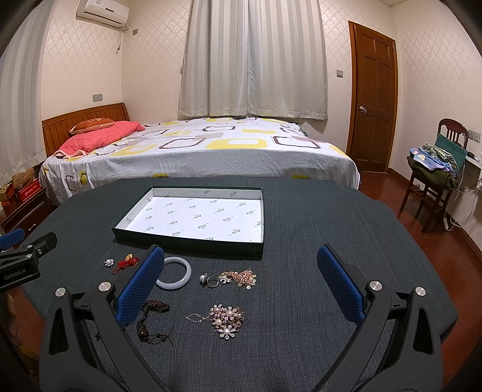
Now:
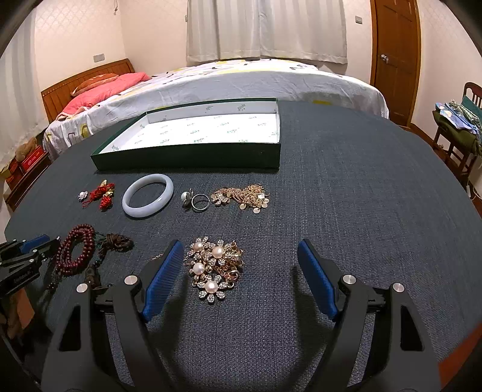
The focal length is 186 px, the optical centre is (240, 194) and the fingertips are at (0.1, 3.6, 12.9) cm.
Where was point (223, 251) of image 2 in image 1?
[232, 312]
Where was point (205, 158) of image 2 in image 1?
[211, 249]
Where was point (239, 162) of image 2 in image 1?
[235, 253]
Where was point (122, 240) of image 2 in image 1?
[162, 305]
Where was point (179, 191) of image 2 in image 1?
[195, 271]
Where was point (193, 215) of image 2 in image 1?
[208, 290]
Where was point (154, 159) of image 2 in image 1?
[171, 243]
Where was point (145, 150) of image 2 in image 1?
[165, 238]
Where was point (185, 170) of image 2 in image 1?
[197, 255]
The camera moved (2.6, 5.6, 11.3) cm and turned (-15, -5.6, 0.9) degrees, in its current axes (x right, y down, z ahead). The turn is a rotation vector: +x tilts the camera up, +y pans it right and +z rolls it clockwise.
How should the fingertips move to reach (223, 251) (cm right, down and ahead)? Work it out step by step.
Same point in image 1: (232, 312)
Lens distortion: significant, but it mostly cancels in the depth
Corrected for the turn = (232, 312) rotated by (15, 5.6, -0.9) degrees = (251, 252)
Parallax in x = 251 - 223 = 28 px
Pixels from centre = 251 - 240 = 11 px
Depth = (focal length * move right - pixels from centre * move ahead) / parallax = (186 * 2.6 - 11 * 11.3) / 28 = (483.6 - 124.3) / 28 = 359.3 / 28 = 12.8 cm
Right of the camera = (x - centre x) * depth / focal length = (223 - 240) * 12.8 / 186 = -1.2 cm
Down from the camera = (y - centre y) * depth / focal length = (251 - 194) * 12.8 / 186 = 3.9 cm
From the fingertips = (right, down, depth) - fingertips = (-1.2, 3.9, 12.8) - (0.1, 3.6, 12.9) = (-1.3, 0.3, -0.1) cm
Between the fingers? yes
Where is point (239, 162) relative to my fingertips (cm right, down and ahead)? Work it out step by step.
Same point in image 1: (235, 253)
Lens distortion: too large to triangulate
Estimated depth: about 22.3 cm
Right of the camera = (x - centre x) * depth / focal length = (239 - 240) * 22.3 / 186 = -0.1 cm
Down from the camera = (y - centre y) * depth / focal length = (162 - 194) * 22.3 / 186 = -3.8 cm
From the fingertips = (right, down, depth) - fingertips = (-0.1, -3.8, 22.3) - (0.1, 3.6, 12.9) = (-0.2, -7.4, 9.4) cm
Between the fingers? no
